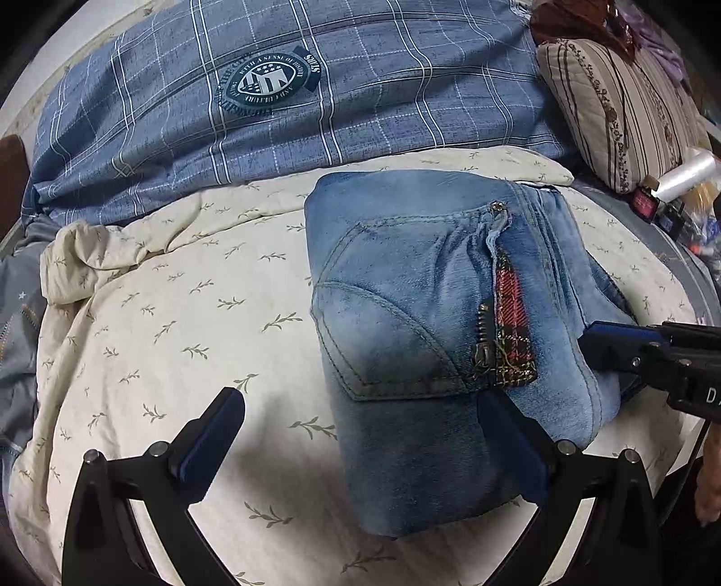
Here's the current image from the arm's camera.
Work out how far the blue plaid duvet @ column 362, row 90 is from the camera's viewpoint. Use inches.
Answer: 11.6 inches
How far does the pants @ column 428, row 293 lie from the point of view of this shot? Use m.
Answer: 0.124 meters
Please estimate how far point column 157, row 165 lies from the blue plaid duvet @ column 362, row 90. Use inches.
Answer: 12.4 inches
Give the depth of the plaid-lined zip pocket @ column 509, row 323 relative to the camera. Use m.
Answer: 0.109 meters
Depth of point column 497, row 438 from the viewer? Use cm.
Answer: 8.4 centimeters
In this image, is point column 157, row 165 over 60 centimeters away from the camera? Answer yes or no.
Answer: no
